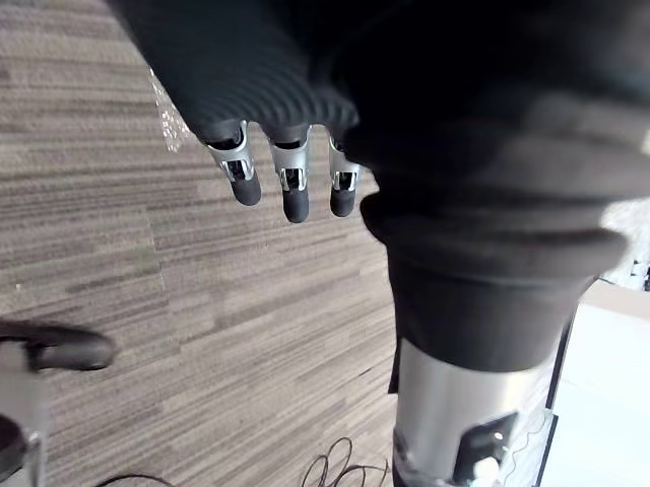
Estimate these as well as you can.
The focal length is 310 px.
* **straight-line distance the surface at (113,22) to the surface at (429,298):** 62.8cm.
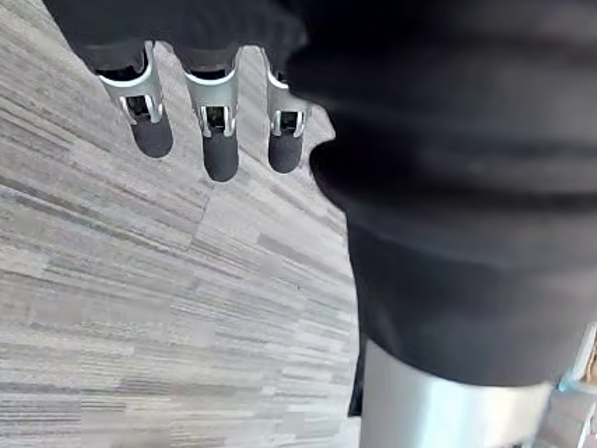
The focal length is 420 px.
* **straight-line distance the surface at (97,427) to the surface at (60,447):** 6.5cm.
